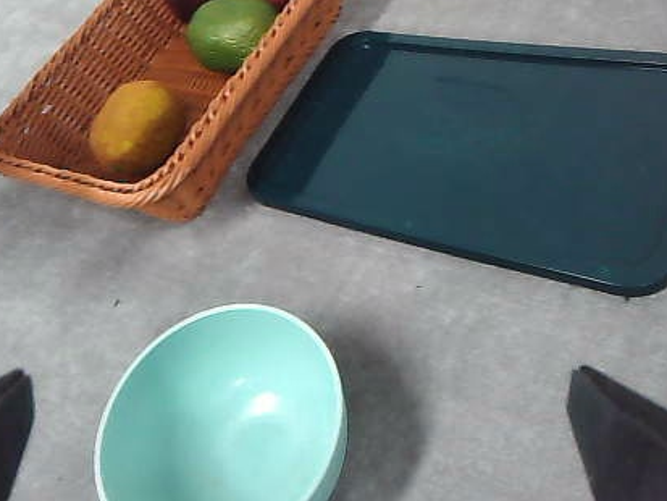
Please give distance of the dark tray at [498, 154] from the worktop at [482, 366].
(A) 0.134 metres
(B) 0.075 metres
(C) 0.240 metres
(A) 0.134 metres
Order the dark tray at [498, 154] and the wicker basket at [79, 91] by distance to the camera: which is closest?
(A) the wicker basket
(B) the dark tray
(B) the dark tray
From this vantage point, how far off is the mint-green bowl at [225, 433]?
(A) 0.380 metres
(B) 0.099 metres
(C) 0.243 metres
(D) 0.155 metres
(A) 0.380 metres
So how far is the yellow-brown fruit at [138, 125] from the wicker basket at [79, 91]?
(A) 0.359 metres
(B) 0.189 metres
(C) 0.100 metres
(C) 0.100 metres
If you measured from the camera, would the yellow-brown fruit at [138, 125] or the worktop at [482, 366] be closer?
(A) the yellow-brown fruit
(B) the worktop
(B) the worktop
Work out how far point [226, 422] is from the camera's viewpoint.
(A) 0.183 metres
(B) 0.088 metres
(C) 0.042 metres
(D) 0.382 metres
(D) 0.382 metres
